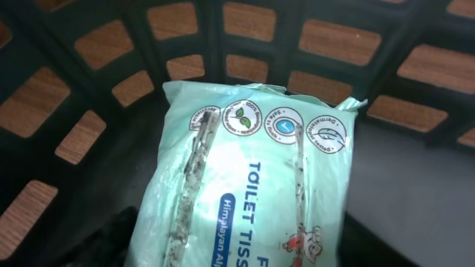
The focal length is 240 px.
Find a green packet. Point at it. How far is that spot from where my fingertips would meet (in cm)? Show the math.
Where the fingertips would meet: pixel (235, 219), depth ≈ 9.5 cm
Green packet: pixel (243, 207), depth ≈ 7.2 cm
Forward = object depth - fingertip depth = 7.2 - 9.5 = -2.3 cm
Right of the fingertips ≈ 0.2 cm
Down from the fingertips ≈ -1.2 cm
Distance = sqrt(forward^2 + right^2 + down^2) = sqrt((-2.3)^2 + 0.2^2 + (-1.2)^2) = 2.6 cm
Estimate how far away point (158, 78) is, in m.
0.108
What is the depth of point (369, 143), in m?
0.103
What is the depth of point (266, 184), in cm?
7.5
